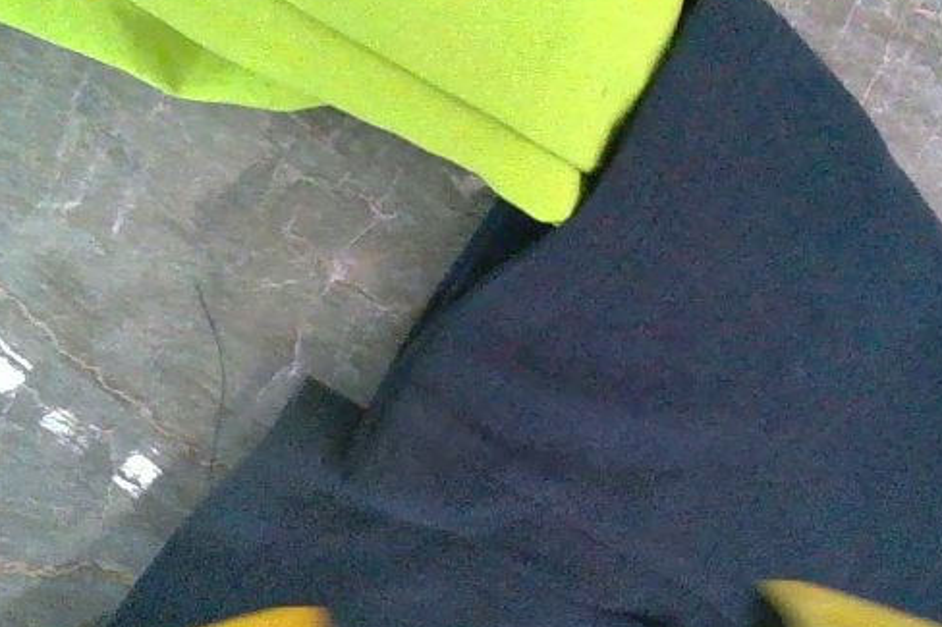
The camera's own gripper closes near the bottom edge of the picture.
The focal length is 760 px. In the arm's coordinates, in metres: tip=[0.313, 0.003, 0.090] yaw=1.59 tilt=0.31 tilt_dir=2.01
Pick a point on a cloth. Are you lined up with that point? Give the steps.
Cloth: pixel (720, 384)
Where the gripper would land: (443, 409)
Offset right in the image ~ 0.065 m
Offset up in the image ~ -0.004 m
Image right, in the arm's axes = (cos(yaw), sin(yaw)) = (cos(1.59), sin(1.59)) = (-0.019, 1.000)
Image up, in the arm's axes = (-sin(yaw), cos(yaw)) = (-1.000, -0.019)
Move = offset right * image right + offset up * image up = 0.065 * (-0.019, 1.000) + (-0.004) * (-1.000, -0.019) = (0.003, 0.065) m
New position = tip + move = (0.313, 0.003) + (0.003, 0.065) = (0.316, 0.068) m
Length of the move = sqrt(0.003**2 + 0.065**2) = 0.065 m
Lined up (within 0.02 m)? 0.065 >= 0.02, so no
